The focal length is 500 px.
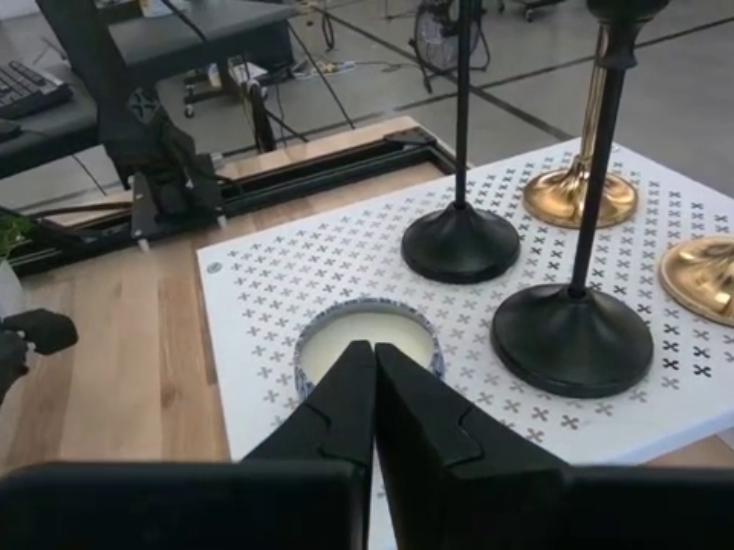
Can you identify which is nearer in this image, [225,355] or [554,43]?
[225,355]

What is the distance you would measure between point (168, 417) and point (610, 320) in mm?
349

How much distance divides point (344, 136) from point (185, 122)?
2834 mm

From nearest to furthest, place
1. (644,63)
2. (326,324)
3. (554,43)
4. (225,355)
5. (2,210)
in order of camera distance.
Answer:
1. (326,324)
2. (225,355)
3. (2,210)
4. (644,63)
5. (554,43)

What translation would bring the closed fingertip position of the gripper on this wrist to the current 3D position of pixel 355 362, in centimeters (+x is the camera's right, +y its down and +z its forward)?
(-0.3, -0.3, -1.8)

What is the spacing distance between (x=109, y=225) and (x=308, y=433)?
0.691 m

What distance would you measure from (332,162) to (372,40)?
3579mm

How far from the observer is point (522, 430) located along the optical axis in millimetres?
207

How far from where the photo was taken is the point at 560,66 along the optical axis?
321.9cm

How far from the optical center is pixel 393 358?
0.309 ft

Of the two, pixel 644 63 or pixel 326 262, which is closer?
pixel 326 262

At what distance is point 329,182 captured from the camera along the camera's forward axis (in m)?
0.694

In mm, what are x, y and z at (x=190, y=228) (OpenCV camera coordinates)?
(-233, -61, 641)

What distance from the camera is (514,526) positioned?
0.140ft

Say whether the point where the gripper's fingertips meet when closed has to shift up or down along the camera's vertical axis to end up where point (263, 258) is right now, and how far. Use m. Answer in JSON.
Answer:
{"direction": "up", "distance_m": 0.029}

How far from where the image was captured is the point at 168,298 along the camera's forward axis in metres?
0.542

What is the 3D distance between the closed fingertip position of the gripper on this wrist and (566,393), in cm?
13.7

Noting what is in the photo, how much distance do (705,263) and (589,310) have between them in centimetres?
7.7

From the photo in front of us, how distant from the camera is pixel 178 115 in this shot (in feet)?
11.060

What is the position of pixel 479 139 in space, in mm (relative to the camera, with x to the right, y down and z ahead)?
(558, -680, 2569)

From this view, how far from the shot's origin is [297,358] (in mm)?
199

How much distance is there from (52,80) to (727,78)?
3.168m

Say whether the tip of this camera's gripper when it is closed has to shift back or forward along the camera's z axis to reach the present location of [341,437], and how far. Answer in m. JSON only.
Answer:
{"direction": "back", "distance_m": 0.045}

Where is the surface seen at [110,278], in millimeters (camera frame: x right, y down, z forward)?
(-312, 5, 582)

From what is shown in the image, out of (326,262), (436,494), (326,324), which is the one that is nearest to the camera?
(436,494)

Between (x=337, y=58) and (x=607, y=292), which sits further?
(x=337, y=58)

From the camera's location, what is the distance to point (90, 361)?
474 mm
